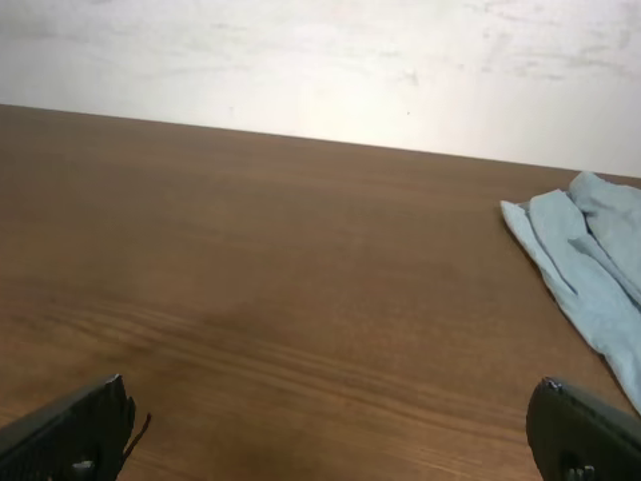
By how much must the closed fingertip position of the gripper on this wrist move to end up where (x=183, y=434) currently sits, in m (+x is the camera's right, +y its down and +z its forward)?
(-0.084, 0.083, 0.167)

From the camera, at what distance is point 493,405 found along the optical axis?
0.910 ft

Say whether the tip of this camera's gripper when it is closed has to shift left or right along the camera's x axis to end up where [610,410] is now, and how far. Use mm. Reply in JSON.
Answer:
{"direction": "right", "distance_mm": 48}

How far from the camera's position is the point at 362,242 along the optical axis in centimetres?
42.6

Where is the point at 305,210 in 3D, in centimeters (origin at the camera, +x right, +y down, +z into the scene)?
(-1.6, -3.3, 47.7)

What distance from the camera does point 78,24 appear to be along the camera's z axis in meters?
0.65

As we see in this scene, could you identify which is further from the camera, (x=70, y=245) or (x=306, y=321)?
(x=70, y=245)

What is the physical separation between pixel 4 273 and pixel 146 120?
1.271 ft

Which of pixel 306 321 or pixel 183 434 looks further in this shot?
pixel 306 321

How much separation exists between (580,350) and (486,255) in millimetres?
121

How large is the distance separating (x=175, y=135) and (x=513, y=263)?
503mm

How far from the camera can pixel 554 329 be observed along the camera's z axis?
0.33 m

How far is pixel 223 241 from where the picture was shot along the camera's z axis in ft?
1.41

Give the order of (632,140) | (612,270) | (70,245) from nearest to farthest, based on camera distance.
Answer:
(612,270)
(70,245)
(632,140)

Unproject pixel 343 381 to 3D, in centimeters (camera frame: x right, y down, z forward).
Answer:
(1.6, 9.5, 29.4)

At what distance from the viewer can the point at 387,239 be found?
430 mm

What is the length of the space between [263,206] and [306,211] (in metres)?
0.05

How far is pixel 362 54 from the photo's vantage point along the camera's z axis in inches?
22.28

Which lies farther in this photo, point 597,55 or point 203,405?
point 597,55

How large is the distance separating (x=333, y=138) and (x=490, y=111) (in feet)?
0.72

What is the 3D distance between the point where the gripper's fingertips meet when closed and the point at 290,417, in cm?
19.3

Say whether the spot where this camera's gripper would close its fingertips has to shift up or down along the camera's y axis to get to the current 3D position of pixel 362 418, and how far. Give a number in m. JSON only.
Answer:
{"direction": "down", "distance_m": 0.077}

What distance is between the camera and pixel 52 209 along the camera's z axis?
0.48 metres

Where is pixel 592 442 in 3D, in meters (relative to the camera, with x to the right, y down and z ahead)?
(0.047, 0.035, 0.073)

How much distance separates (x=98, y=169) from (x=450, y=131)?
468mm

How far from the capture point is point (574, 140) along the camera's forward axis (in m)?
0.55

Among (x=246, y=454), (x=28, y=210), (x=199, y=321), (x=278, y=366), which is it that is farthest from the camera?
(x=28, y=210)
